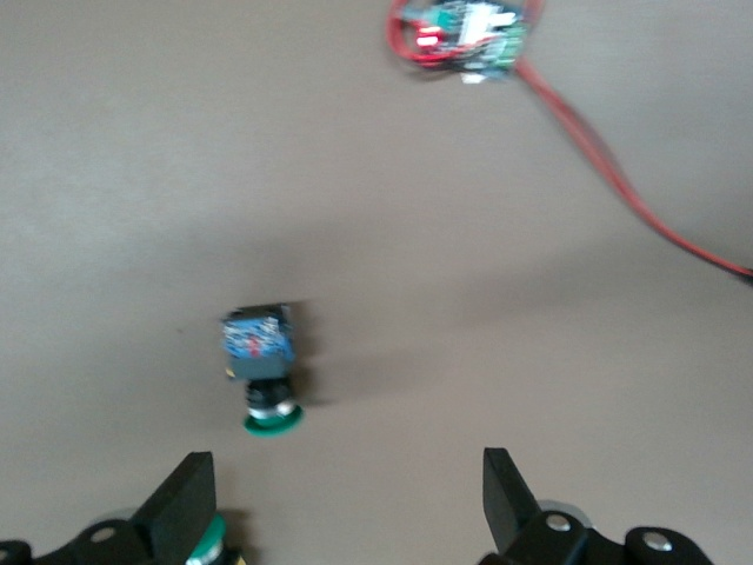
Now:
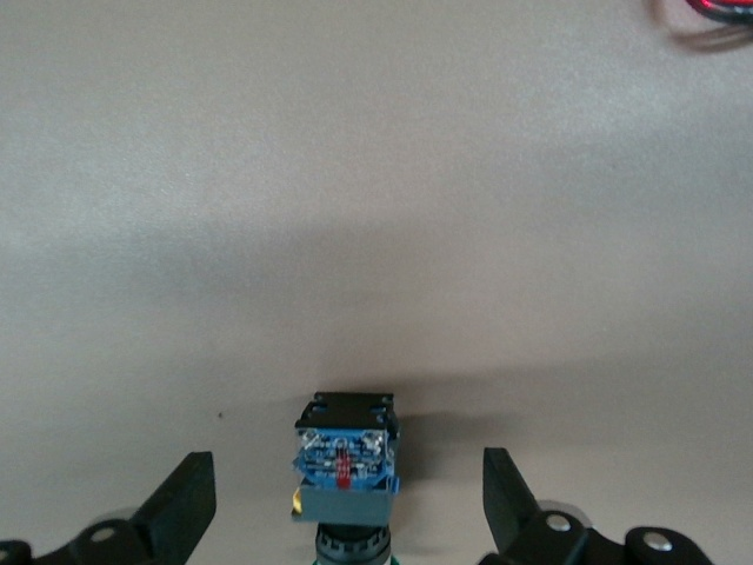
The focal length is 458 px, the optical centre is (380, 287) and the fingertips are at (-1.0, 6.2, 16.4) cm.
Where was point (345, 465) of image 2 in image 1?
[254, 342]
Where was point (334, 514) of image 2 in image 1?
[253, 373]
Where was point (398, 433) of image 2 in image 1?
[289, 325]
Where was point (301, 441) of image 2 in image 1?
[225, 330]
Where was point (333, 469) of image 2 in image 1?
[247, 345]
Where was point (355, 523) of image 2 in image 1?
[266, 377]
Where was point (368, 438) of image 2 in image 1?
[264, 324]
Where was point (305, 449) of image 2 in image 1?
[227, 335]
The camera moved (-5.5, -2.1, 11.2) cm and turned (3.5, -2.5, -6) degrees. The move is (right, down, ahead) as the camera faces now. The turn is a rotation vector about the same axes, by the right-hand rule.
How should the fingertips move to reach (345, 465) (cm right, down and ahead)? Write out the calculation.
Same point in image 1: (254, 342)
Lens distortion: small
With the camera's turn undone = (254, 342) rotated by (-3.5, 2.5, 6) degrees = (268, 357)
Parallax in y = 357 - 465 = -108 px
Pixels from centre = 357 - 287 = 70 px
Depth = (focal length * move down - pixels from centre * move ahead) / parallax = (458 * (-2.1) - 70 * 11.2) / (-108) = (-961.8 - 784) / (-108) = -1745.8 / (-108) = 16.2 cm
Right of the camera = (x - centre x) * depth / focal length = (345 - 380) * 16.2 / 458 = -1.2 cm
Down from the camera = (y - centre y) * depth / focal length = (465 - 287) * 16.2 / 458 = 6.3 cm
Offset = (right, down, depth) - fingertips = (-1.2, 6.3, 16.2) - (-1.0, 6.2, 16.4) = (-0.2, 0.1, -0.2) cm
Between the fingers? yes
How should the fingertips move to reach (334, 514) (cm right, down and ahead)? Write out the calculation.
Same point in image 1: (253, 373)
Lens distortion: small
With the camera's turn undone = (253, 373) rotated by (-3.5, 2.5, 6) degrees = (263, 388)
Parallax in y = 388 - 514 = -126 px
Pixels from centre = 388 - 287 = 101 px
Depth = (focal length * move down - pixels from centre * move ahead) / parallax = (458 * (-2.1) - 101 * 11.2) / (-126) = (-961.8 - 1131.2) / (-126) = -2093 / (-126) = 16.6 cm
Right of the camera = (x - centre x) * depth / focal length = (334 - 380) * 16.6 / 458 = -1.7 cm
Down from the camera = (y - centre y) * depth / focal length = (514 - 287) * 16.6 / 458 = 8.2 cm
Offset = (right, down, depth) - fingertips = (-1.7, 8.2, 16.6) - (-1.0, 6.2, 16.4) = (-0.7, 2.0, 0.2) cm
Between the fingers? no
